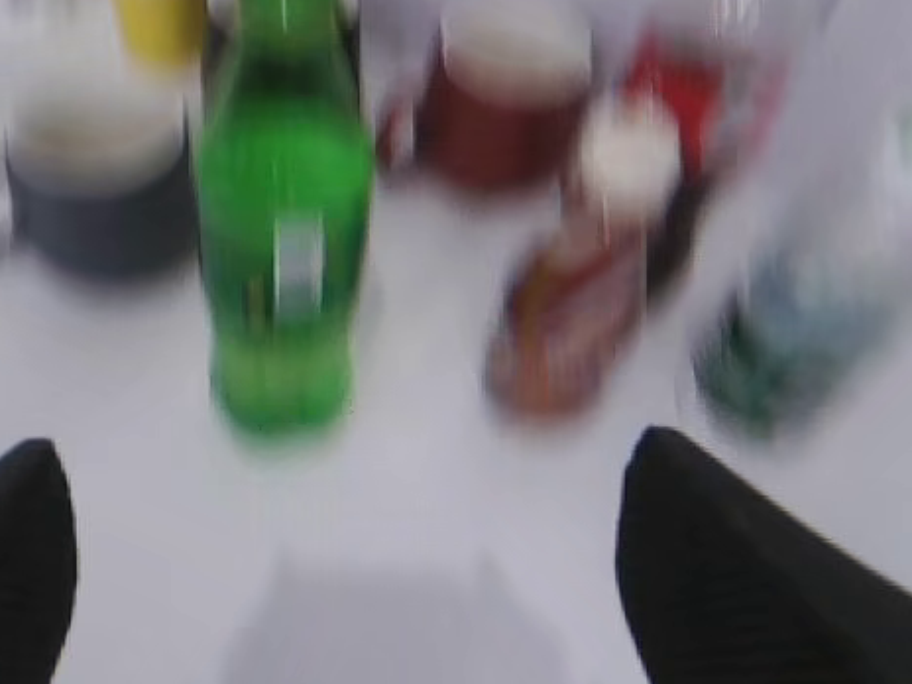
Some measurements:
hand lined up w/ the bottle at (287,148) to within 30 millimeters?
yes

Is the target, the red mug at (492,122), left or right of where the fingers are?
right

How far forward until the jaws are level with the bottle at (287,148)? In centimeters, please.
17.4 centimeters

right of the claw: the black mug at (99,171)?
no

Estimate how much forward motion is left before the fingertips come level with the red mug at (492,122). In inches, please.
14.1 inches

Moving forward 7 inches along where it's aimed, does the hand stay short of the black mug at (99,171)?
yes

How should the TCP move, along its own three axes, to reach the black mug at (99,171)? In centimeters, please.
left by 10.1 centimeters; down by 4.1 centimeters; forward by 29.2 centimeters

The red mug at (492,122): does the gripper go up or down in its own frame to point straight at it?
down

